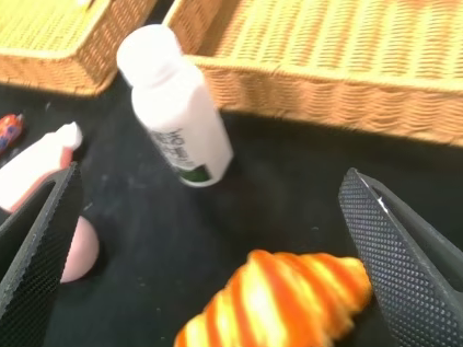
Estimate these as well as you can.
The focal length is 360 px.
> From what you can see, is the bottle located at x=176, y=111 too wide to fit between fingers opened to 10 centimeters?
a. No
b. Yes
a
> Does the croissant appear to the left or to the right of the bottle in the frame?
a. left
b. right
b
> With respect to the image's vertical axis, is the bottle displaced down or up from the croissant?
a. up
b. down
a
